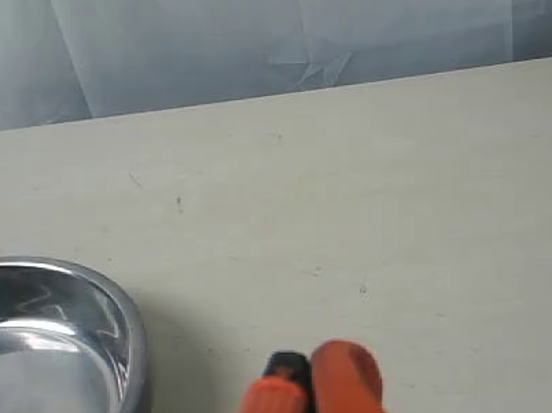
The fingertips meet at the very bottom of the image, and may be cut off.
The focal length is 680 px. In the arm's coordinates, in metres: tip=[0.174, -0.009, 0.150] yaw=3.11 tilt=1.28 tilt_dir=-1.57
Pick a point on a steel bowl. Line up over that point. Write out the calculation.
Steel bowl: at (11, 357)
Going straight down, the gripper lands: below the picture
Error right in the picture ≈ -0.194 m
Error up in the picture ≈ 0.192 m
Picture right, in the arm's axes = (cos(yaw), sin(yaw)) = (cos(3.11), sin(3.11)) = (-1.000, 0.032)
Picture up, in the arm's axes = (-sin(yaw), cos(yaw)) = (-0.032, -1.000)
Move = error right × picture right + error up × picture up = -0.194 × (-1.000, 0.032) + 0.192 × (-0.032, -1.000) = (0.188, -0.198) m
Target = tip + move = (0.174, -0.009) + (0.188, -0.198) = (0.362, -0.207) m
Distance to move = √(0.188² + (-0.198)²) = 0.273 m
Lined up before moving (within 0.02 m)? 0.273 ≥ 0.02, so no
